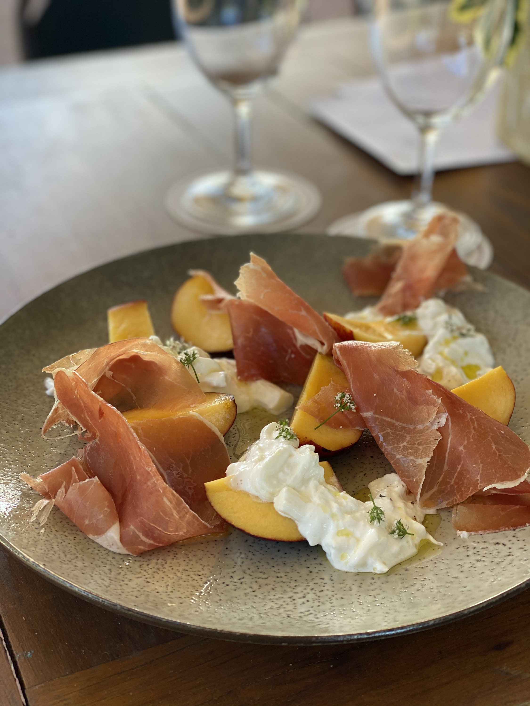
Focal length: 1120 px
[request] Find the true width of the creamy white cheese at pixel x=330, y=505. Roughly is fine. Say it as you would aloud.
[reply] Four centimetres.
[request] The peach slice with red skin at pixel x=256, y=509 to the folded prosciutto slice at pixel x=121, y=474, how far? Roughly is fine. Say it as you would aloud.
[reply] Six centimetres.
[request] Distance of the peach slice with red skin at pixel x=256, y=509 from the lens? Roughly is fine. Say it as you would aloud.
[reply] Forty-six centimetres.
